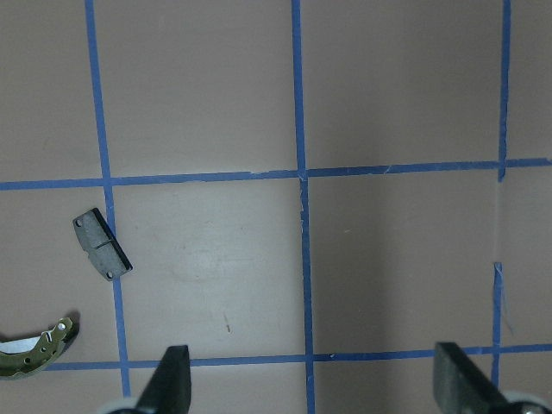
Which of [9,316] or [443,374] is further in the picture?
[9,316]

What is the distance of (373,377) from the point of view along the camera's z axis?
0.54m

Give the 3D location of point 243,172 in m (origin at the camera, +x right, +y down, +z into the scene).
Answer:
(-0.048, -0.044, 0.488)

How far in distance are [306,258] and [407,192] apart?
14.8cm

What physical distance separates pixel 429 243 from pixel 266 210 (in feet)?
0.69

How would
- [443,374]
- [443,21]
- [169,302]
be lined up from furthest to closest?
1. [169,302]
2. [443,21]
3. [443,374]

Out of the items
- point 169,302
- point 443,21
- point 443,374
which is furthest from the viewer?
point 169,302

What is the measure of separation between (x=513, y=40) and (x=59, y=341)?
0.64 m

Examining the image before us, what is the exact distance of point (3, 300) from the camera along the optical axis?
0.52 meters

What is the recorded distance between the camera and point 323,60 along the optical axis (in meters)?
0.46

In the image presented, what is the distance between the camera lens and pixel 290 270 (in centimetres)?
51.0

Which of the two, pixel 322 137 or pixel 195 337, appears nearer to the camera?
pixel 322 137

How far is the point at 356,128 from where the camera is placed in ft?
1.57

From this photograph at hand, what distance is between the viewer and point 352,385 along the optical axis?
21.43 inches

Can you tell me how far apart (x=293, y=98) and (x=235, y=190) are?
128mm

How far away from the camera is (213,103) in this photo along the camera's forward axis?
0.47 m

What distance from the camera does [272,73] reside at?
465 mm

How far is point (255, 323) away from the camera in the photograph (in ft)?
1.72

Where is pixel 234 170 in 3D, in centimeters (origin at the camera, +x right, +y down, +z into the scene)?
(-5.9, -4.6, 48.8)

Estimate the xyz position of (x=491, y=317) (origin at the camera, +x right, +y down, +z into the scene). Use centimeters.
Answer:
(27.3, 14.4, 52.8)

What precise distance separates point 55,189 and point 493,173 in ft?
1.75

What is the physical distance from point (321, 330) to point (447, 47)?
377mm

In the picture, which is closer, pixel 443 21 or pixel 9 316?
pixel 443 21
